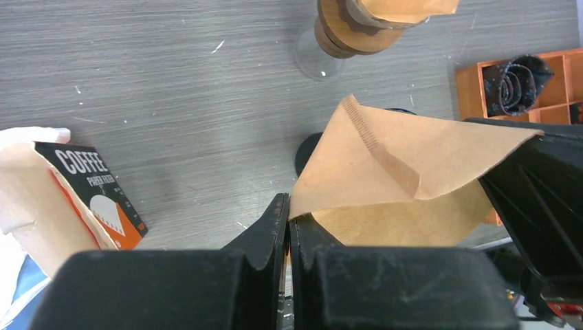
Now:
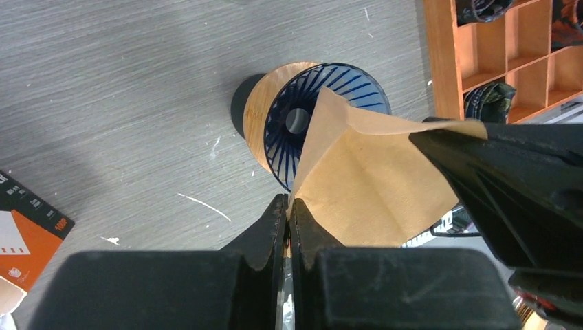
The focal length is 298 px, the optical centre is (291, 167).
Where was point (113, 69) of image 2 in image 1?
[215, 112]
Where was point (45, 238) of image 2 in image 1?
[132, 230]
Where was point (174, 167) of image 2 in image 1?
[240, 197]
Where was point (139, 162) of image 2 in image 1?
[214, 188]
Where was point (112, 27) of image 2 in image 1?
[222, 83]
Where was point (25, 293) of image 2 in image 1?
hidden
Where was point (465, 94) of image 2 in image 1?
hidden
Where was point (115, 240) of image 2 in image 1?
hidden
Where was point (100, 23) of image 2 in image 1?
[214, 79]
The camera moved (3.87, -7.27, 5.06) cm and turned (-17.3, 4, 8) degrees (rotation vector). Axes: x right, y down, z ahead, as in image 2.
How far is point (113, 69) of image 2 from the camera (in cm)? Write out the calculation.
In image 1: (215, 112)
Lens distortion: small
With the camera's turn undone = (215, 112) rotated by (17.3, -4, -8) degrees = (168, 23)
Parallax in x = 168 − 113 = 55 px
Pixels from centre = 168 − 291 = -123 px
Depth = (focal length × move right − pixels from centre × move ahead) / parallax = (298 × 3.87 − (-123) × 5.06) / 55 = (1153.26 − (-622.38)) / 55 = 1775.64 / 55 = 32.3 cm
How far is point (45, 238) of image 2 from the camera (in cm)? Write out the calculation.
In image 1: (132, 230)
Lens distortion: small
With the camera's turn undone = (132, 230) rotated by (17.3, -4, -8) degrees = (114, 163)
Parallax in y = 163 − 238 = -75 px
Pixels from centre = 163 − 167 = -4 px
Depth = (focal length × move down − pixels from centre × move ahead) / parallax = (298 × (-7.27) − (-4) × 5.06) / (-75) = (-2166.46 − (-20.24)) / (-75) = -2146.22 / (-75) = 28.6 cm
